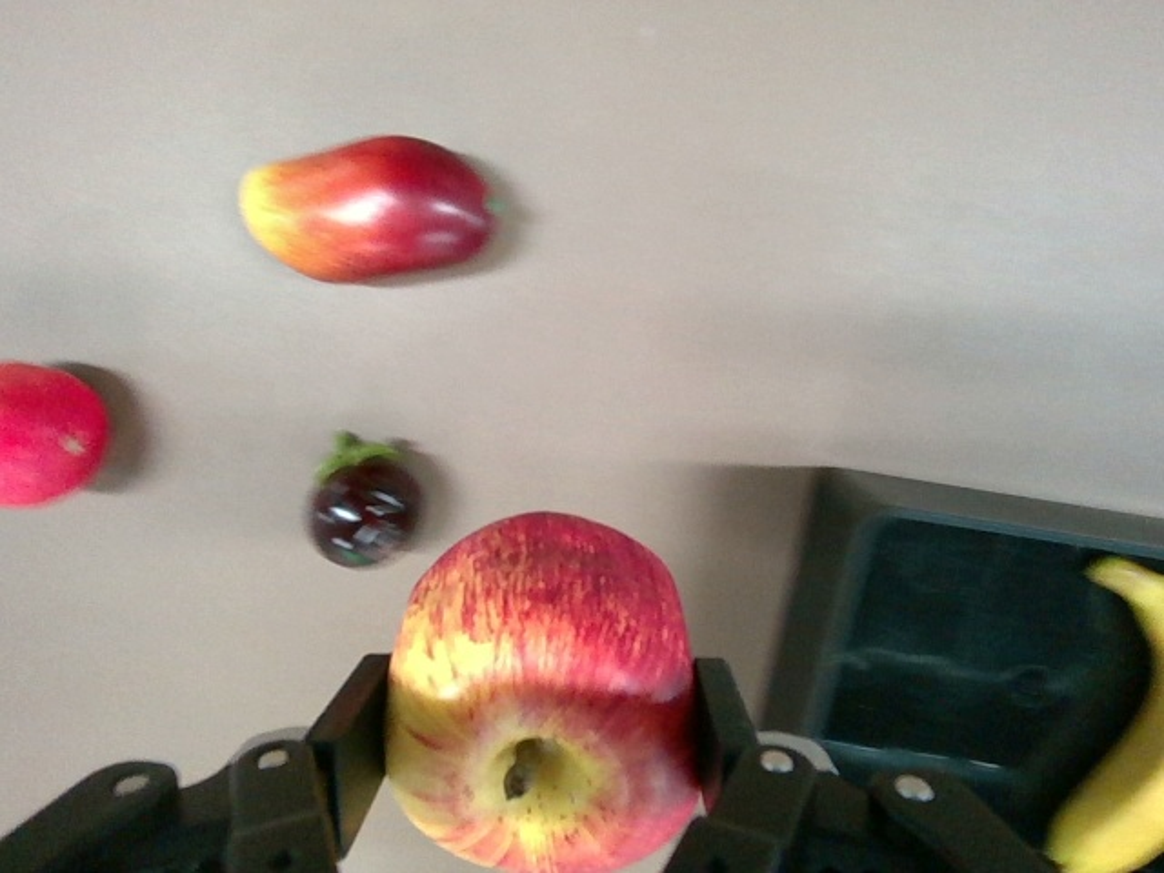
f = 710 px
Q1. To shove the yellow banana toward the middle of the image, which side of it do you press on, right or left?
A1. right

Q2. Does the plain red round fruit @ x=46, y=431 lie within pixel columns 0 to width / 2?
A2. yes

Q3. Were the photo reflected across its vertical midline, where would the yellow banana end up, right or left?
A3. left

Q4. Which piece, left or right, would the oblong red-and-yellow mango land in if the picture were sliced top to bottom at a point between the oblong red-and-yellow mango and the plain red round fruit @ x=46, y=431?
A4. right

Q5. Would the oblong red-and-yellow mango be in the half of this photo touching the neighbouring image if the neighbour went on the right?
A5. no

